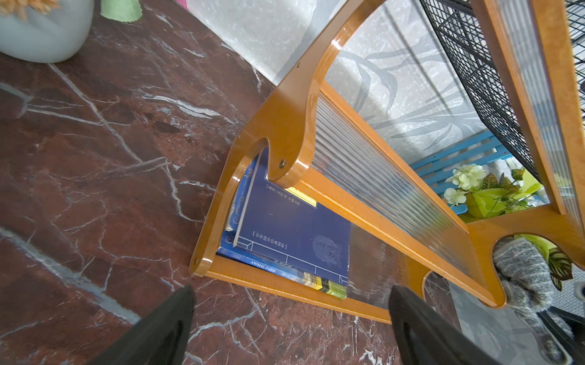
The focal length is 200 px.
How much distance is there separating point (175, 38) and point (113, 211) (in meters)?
0.27

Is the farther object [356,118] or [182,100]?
[182,100]

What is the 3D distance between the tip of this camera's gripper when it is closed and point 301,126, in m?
0.10

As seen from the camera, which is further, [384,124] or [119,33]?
[384,124]

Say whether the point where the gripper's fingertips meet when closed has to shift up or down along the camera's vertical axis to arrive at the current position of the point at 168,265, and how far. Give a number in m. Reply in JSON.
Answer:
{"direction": "down", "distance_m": 0.028}

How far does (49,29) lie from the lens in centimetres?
16.8

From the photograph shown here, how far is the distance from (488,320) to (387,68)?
774 millimetres

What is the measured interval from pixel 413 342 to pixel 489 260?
46.2cm

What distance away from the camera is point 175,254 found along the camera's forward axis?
0.21 m

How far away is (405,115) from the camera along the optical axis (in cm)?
52.8

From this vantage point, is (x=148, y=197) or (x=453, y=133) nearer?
(x=148, y=197)

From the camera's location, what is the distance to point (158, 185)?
227 mm

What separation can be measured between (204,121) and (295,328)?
0.29m

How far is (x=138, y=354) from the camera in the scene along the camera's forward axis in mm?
62

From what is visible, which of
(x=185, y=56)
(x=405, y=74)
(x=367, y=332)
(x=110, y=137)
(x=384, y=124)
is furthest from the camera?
(x=384, y=124)

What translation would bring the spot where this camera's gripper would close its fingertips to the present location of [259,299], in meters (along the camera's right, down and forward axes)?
(-0.039, 0.086, 0.158)

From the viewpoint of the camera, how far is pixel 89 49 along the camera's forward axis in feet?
0.76

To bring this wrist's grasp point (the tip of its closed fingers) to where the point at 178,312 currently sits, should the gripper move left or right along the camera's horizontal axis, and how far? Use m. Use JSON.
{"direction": "left", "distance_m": 0.045}

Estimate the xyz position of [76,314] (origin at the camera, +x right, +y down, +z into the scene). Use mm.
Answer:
(-164, 96, 156)

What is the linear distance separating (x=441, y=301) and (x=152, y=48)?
87.7 cm

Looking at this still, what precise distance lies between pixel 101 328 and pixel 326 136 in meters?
0.24

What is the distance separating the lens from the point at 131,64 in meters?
0.26

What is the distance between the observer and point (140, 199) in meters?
0.21

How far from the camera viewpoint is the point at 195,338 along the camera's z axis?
197 millimetres

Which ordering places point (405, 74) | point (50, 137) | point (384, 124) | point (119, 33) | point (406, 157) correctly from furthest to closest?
1. point (406, 157)
2. point (384, 124)
3. point (405, 74)
4. point (119, 33)
5. point (50, 137)

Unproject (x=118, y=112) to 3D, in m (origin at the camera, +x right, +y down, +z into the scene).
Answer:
(-0.193, -0.073, 0.228)

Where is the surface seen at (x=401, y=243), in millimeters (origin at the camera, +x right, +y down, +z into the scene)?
(109, 57, 202)
